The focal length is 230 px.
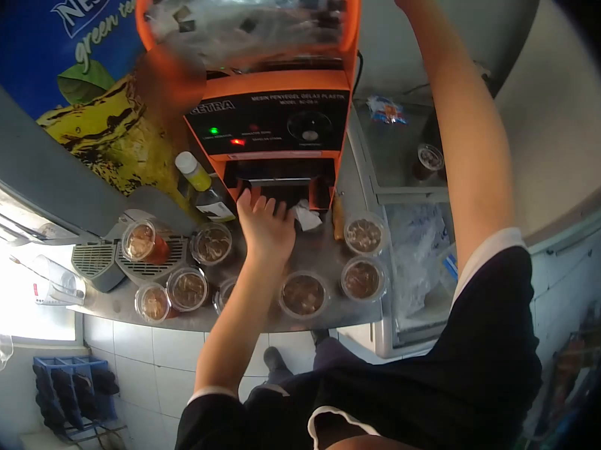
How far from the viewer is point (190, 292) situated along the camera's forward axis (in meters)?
0.424

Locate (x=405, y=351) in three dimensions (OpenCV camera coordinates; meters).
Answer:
(0.279, 0.325, 0.489)

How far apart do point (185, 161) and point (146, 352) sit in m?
1.547

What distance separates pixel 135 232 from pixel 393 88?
3.167 feet

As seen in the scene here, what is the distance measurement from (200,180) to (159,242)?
17.2 centimetres

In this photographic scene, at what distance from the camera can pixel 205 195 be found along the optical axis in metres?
0.400

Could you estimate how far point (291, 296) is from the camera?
41.0 centimetres

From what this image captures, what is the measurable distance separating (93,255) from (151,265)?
0.778 feet

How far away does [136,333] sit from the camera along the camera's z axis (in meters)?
1.158

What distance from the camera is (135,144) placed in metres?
0.227

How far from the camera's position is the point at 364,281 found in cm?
43.0

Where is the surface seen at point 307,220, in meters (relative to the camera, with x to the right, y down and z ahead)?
(0.016, -0.010, 0.539)

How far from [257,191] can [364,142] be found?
39.7cm

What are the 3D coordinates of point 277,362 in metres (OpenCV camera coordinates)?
(-0.111, 0.762, 1.114)

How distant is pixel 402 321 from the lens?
542mm

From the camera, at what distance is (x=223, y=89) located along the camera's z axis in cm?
22.3

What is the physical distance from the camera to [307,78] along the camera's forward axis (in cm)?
21.9
